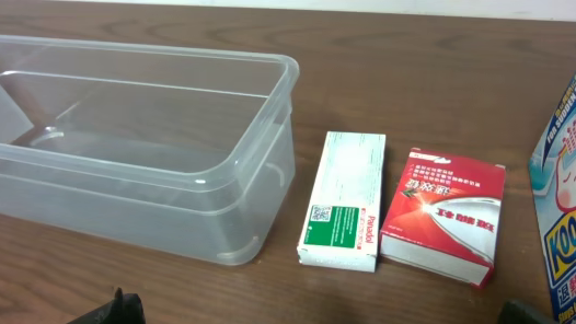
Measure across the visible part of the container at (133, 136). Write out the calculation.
True size ≈ 15.7 cm
Edges: (123, 240), (137, 45)
Apparent size = √((137 - 123)² + (240 - 45)²) = 196 px
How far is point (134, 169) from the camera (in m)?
0.188
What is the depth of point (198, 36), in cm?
52.6
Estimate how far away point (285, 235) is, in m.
0.268
